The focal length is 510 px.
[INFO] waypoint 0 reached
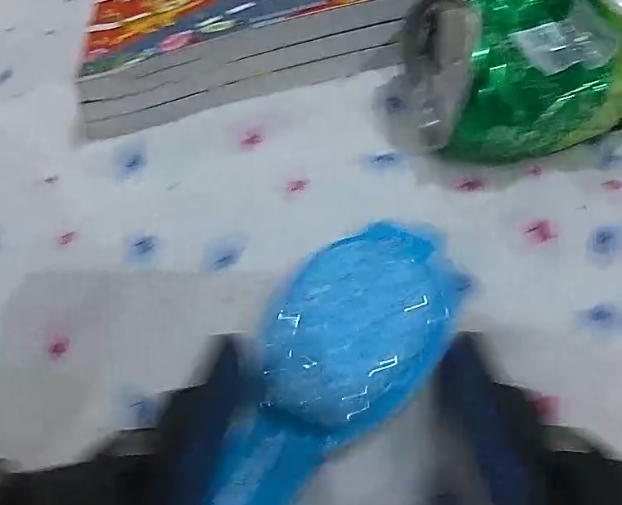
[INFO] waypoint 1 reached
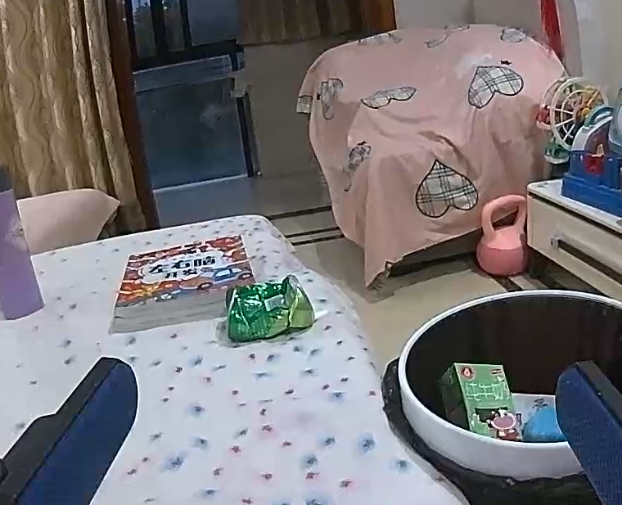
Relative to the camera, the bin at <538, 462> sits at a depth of 0.239 meters.
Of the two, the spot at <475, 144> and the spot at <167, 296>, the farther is the spot at <475, 144>.
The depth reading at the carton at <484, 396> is 0.373 meters.
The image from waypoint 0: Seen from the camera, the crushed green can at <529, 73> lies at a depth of 0.136 meters.
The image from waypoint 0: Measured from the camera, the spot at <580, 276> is 0.126 meters away.
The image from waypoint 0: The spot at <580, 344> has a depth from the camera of 0.115 meters.
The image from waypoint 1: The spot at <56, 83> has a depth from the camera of 2.139 meters.
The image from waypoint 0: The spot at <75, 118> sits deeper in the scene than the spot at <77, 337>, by 0.065 meters.
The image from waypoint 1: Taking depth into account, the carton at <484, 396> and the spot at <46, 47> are 2.480 meters apart.
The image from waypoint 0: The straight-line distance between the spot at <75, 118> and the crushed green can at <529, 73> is 0.191 meters.
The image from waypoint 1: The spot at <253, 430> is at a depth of 0.348 meters.
